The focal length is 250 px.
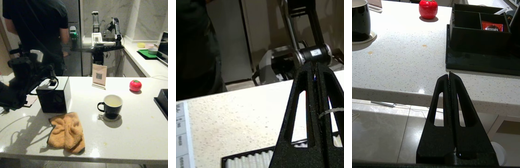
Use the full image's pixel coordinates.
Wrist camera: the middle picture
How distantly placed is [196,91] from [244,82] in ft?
3.95

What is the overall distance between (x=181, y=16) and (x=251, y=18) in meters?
1.13

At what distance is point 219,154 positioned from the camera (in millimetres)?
371

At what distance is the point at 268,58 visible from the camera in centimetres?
159.4

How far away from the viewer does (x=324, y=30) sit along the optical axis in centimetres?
172.6

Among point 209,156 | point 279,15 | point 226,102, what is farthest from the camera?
point 279,15

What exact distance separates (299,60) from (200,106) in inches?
31.40

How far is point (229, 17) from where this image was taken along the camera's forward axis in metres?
1.64

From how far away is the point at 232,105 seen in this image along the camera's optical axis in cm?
44.7

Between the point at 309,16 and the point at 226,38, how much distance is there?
0.69 m

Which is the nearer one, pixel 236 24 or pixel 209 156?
pixel 209 156

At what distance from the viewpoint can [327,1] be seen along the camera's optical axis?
1.58 meters

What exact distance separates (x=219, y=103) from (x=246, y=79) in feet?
4.93

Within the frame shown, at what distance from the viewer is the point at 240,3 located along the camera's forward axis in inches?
62.56

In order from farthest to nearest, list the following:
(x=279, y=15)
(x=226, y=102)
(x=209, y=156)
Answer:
1. (x=279, y=15)
2. (x=226, y=102)
3. (x=209, y=156)

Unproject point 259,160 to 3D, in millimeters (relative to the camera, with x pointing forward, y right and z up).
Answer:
(176, 0, -54)

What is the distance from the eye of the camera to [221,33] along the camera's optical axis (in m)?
1.70

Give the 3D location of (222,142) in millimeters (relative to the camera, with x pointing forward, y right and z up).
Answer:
(388, -56, -89)

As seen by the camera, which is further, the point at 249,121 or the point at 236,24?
the point at 236,24

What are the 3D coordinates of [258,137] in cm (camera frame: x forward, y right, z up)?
(38.3, -0.2, -8.3)

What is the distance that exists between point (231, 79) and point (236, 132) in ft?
5.13

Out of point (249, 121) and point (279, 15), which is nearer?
point (249, 121)

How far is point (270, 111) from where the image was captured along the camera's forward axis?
42.3 cm
